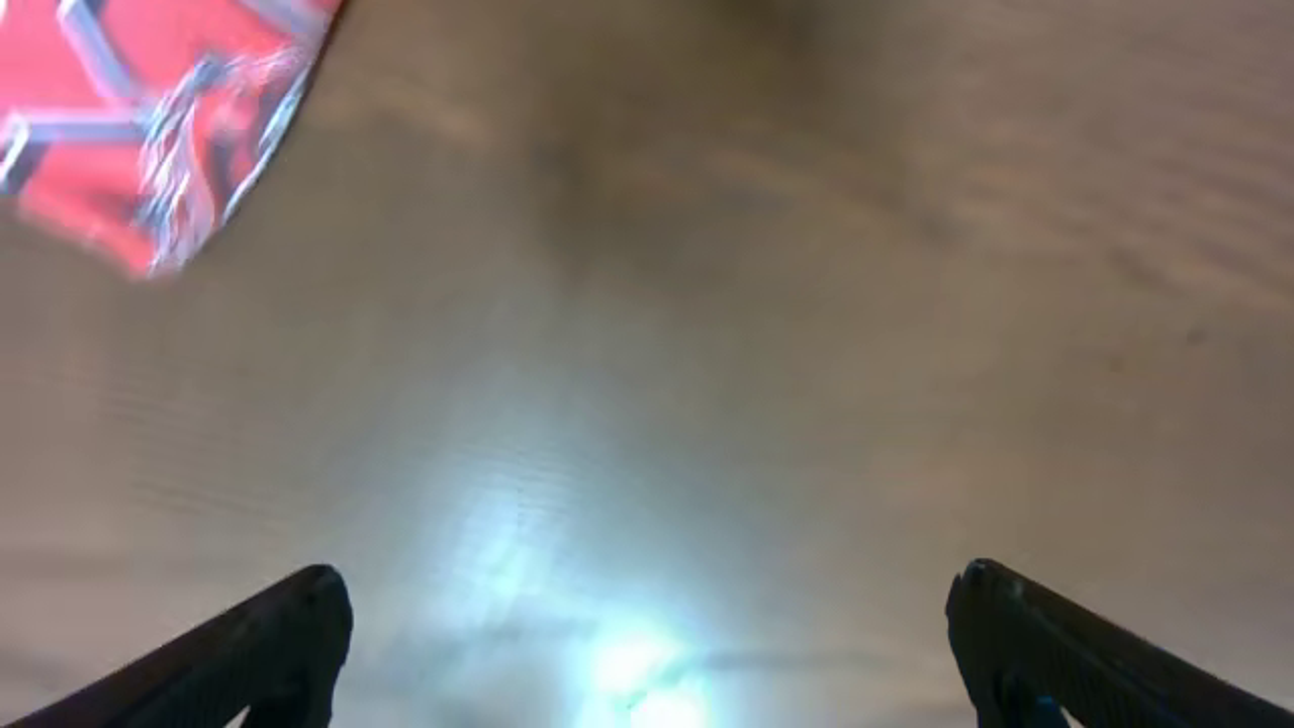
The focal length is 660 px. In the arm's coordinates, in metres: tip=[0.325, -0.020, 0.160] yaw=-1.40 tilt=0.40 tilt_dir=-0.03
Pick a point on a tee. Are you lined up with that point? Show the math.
Tee: pixel (140, 102)
Where the gripper would land: (613, 419)
Error right in the picture ≈ -0.164 m
Error up in the picture ≈ 0.114 m
Picture right, in the arm's axes = (cos(yaw), sin(yaw)) = (cos(-1.40), sin(-1.40)) = (0.170, -0.985)
Picture up, in the arm's axes = (-sin(yaw), cos(yaw)) = (0.985, 0.170)
Move = error right * picture right + error up * picture up = -0.164 * (0.170, -0.985) + 0.114 * (0.985, 0.170) = (0.084, 0.181) m
New position = tip + move = (0.325, -0.020) + (0.084, 0.181) = (0.409, 0.161) m
Length of the move = sqrt(0.084^2 + 0.181^2) = 0.200 m
Lined up (within 0.02 m)? 0.200 >= 0.02, so no
